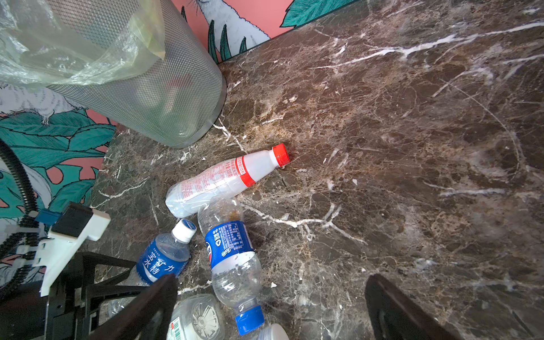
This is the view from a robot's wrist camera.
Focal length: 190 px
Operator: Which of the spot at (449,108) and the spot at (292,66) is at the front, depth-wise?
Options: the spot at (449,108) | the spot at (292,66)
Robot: the spot at (449,108)
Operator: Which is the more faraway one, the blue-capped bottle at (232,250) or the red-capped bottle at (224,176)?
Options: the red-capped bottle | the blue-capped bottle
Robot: the red-capped bottle
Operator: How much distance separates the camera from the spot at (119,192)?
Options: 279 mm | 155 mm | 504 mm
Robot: 504 mm
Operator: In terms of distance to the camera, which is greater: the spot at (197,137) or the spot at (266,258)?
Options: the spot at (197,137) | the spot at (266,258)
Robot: the spot at (197,137)
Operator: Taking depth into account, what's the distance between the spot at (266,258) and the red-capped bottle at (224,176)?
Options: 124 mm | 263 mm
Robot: 124 mm
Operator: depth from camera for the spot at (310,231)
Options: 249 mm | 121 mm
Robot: 249 mm
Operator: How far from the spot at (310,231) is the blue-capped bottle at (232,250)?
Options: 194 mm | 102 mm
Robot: 102 mm
